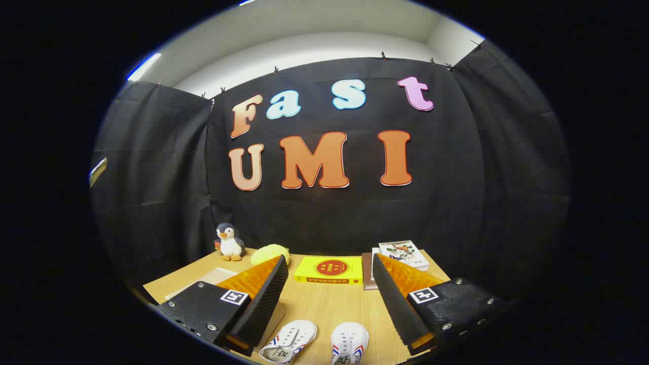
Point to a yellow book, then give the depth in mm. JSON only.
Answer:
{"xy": [329, 269], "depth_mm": 561}

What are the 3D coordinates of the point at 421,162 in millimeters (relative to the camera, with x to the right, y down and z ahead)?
(450, -151, 726)

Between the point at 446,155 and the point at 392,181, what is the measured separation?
351 mm

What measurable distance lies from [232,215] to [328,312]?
0.913 metres

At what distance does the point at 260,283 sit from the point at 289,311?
0.428 metres

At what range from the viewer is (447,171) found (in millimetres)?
698

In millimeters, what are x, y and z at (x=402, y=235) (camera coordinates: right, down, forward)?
(368, 275, 765)

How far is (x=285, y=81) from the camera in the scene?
0.827 meters

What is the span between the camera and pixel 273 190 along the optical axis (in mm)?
881

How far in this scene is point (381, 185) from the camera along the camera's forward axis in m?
0.773

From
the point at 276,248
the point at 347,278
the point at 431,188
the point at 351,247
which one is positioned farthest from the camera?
the point at 351,247

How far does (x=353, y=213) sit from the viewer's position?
2.646ft

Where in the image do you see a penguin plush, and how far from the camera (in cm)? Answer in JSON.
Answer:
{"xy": [229, 242], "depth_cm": 65.0}

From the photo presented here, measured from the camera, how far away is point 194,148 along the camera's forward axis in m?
0.887

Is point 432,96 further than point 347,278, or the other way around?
point 432,96

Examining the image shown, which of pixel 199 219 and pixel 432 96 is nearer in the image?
pixel 432 96

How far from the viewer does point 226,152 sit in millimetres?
941

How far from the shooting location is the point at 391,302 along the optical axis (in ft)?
0.265

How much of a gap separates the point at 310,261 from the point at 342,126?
0.739 metres

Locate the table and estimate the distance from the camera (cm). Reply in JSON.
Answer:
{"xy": [329, 303], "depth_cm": 39.3}
